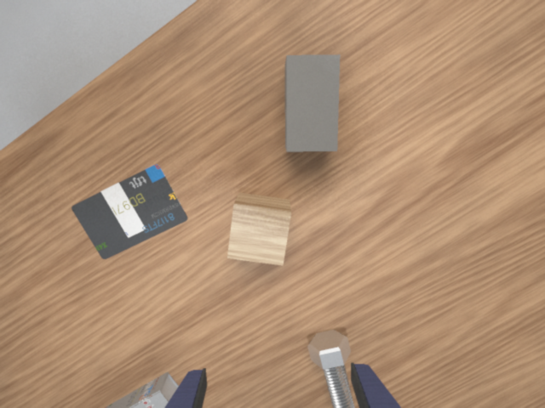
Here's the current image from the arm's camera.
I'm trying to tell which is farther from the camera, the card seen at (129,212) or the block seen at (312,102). the card
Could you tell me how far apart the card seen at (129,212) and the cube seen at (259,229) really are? 0.120 metres
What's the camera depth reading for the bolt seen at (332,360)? 0.321 metres
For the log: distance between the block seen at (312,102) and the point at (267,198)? 0.089 metres
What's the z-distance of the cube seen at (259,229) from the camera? 0.283 metres
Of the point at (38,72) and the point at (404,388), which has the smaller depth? the point at (404,388)
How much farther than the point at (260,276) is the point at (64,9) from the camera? 0.526 metres
